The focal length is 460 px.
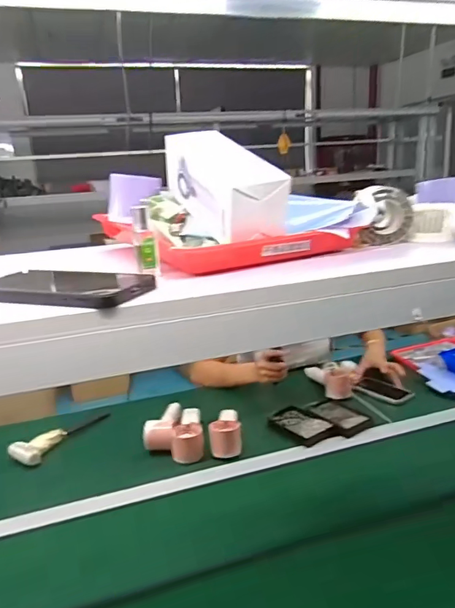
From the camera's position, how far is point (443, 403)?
1223 mm

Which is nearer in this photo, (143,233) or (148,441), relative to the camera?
(143,233)

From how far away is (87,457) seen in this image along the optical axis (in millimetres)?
1191

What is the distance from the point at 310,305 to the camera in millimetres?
1438

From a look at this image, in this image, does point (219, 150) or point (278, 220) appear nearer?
point (278, 220)

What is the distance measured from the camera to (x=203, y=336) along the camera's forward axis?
154.1 centimetres

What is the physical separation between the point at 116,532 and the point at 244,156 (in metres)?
0.807

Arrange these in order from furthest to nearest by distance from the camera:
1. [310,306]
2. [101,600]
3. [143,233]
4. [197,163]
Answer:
[310,306], [101,600], [197,163], [143,233]

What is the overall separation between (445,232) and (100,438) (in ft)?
3.181

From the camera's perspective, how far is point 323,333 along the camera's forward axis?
1445 mm

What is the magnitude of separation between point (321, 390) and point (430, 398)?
0.946 feet

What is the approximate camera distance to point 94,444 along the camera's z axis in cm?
118.9

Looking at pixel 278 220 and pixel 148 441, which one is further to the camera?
pixel 148 441

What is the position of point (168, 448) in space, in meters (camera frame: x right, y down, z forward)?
(-0.125, 0.308, 0.992)

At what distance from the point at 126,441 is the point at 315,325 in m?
0.652

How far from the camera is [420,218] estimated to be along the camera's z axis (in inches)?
22.86

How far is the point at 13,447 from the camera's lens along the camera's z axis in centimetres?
100.8

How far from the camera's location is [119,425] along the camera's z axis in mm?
1202

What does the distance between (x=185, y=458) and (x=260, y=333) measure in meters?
0.600

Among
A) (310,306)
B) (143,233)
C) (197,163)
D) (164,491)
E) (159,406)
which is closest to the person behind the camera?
(143,233)

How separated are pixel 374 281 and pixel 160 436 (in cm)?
59.5

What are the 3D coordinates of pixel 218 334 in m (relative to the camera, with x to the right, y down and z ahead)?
(-0.029, 0.100, 1.527)

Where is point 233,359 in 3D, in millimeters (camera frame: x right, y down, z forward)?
(21, 180, 1503)
